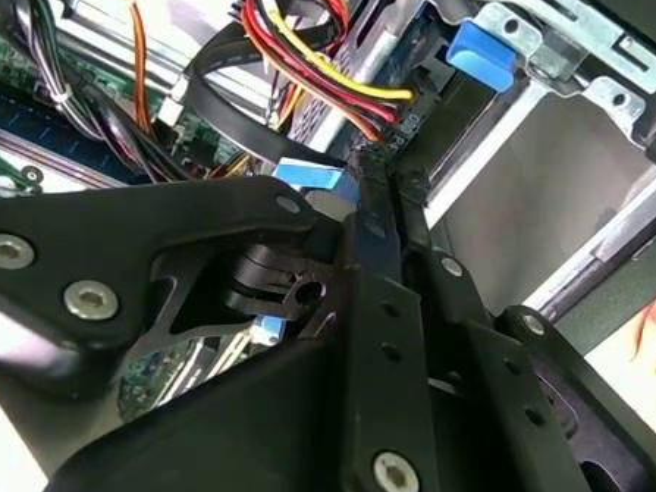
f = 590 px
which of the point at [165, 426] and the point at [325, 24] does the camera see from farther away
=> Farther: the point at [325, 24]
depth from camera for the point at [559, 201]
No need to be exact.
=> 0.21m, roughly.
the depth at the point at [512, 269]? No need to be exact.
=> About 0.23m.
How far into the scene is the point at [455, 115], counting from the camera? No need to be exact.
=> Looks like 0.15m.
